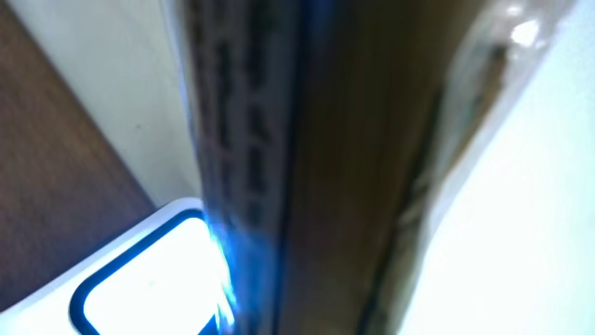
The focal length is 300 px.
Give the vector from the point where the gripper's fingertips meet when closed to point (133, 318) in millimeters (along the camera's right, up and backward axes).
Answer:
(-85, -46, -63)

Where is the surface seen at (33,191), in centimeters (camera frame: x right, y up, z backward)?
(-17.5, -1.7, -19.9)

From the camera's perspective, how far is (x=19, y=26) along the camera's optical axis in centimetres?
22.8

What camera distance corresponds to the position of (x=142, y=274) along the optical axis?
0.544 ft

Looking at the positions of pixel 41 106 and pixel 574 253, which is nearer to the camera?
pixel 574 253

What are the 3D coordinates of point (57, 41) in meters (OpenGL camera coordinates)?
(-0.186, 0.098, -0.233)

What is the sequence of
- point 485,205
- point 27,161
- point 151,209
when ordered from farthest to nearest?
point 151,209
point 27,161
point 485,205

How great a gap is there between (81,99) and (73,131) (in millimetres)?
31

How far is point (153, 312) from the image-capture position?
16.6 centimetres

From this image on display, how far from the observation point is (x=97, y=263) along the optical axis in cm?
15.2

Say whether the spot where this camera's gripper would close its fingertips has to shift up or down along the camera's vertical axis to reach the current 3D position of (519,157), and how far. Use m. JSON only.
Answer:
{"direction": "up", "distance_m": 0.039}

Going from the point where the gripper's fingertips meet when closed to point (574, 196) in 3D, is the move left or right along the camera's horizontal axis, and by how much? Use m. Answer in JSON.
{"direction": "right", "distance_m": 0.144}

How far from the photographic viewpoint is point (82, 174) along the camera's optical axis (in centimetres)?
22.9

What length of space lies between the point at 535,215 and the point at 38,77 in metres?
0.344

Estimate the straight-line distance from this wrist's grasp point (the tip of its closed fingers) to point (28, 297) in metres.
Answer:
0.130

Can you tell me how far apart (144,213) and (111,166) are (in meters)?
0.048

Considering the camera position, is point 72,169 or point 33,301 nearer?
point 33,301

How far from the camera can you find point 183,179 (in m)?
0.251

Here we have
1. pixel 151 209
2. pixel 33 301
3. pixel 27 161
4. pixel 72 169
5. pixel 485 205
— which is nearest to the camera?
pixel 33 301

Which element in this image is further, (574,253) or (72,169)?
(72,169)

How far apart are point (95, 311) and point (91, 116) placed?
169 mm

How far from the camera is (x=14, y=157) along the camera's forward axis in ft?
0.647

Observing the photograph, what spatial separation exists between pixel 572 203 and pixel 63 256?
30.6 centimetres

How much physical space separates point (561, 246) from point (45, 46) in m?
0.379

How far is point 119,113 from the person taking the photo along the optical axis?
0.243 meters

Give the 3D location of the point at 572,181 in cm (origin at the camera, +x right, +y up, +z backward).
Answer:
(14.1, -0.8, -15.1)

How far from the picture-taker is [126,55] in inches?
8.62
